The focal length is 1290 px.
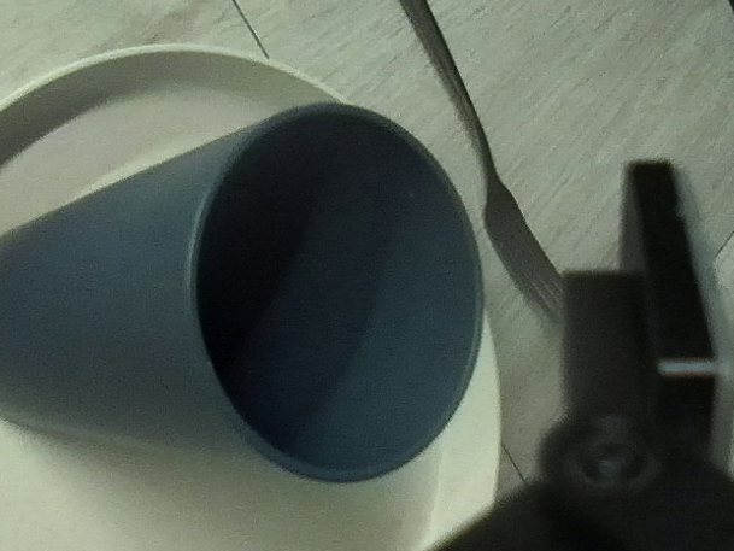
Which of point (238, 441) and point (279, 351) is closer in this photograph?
point (238, 441)

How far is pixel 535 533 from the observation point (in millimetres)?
109

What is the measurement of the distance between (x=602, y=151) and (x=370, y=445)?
1.053 feet

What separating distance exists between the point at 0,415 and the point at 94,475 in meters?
0.039

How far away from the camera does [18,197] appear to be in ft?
1.377

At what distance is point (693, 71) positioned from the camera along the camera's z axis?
2.183 ft

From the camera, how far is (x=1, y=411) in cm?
40.1

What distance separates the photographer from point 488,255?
553 millimetres

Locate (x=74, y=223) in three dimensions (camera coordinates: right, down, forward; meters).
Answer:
(-0.076, -0.014, 0.353)

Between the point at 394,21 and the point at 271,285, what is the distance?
18.0 centimetres

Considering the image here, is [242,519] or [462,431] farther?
[462,431]

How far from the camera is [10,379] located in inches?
14.87

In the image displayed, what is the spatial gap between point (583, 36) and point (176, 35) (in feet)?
0.738

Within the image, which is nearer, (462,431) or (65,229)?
(65,229)

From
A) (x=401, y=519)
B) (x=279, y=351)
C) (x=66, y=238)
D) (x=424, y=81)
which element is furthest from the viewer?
(x=424, y=81)

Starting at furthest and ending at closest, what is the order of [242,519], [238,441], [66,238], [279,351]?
[242,519] → [279,351] → [66,238] → [238,441]

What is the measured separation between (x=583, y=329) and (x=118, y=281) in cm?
19.6

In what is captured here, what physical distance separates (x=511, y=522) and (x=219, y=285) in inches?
11.60

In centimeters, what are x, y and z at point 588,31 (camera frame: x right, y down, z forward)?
(10.6, -11.6, 61.1)

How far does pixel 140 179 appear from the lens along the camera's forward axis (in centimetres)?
33.6

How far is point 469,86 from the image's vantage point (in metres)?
0.556

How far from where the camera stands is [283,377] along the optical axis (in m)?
0.383

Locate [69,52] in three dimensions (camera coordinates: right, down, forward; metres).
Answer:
(-0.096, -0.073, 0.437)
